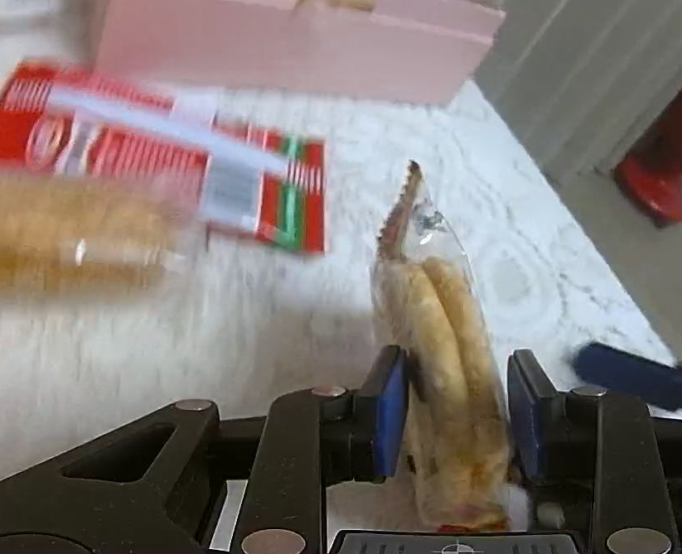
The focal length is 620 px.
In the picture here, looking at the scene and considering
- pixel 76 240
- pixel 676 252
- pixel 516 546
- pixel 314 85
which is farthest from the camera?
pixel 676 252

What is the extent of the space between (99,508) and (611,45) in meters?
1.127

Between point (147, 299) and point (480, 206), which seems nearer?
point (147, 299)

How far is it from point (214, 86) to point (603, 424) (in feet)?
0.793

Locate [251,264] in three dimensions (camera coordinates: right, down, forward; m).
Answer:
(-0.034, -0.004, 0.232)

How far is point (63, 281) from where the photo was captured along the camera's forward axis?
0.619 ft

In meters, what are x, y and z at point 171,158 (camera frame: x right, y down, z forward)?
(-0.069, -0.046, 0.243)

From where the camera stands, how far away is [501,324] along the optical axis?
10.64 inches

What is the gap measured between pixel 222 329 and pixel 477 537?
0.157 m

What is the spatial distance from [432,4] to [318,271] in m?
0.143

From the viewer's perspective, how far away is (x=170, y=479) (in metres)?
0.078

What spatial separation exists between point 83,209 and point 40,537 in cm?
14.2

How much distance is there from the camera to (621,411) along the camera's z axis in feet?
0.294

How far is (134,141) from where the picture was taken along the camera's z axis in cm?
24.0

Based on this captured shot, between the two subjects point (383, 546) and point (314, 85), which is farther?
point (314, 85)

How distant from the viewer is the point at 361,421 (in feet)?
0.336

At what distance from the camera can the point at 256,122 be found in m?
0.277

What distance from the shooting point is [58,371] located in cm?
17.7

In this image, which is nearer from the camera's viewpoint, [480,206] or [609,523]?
[609,523]

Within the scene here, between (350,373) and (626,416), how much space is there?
0.140m

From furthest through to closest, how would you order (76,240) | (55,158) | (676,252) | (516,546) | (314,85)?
(676,252)
(314,85)
(55,158)
(76,240)
(516,546)

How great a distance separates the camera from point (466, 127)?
35.2 cm

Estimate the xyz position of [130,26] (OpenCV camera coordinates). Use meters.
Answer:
(-0.090, -0.099, 0.232)
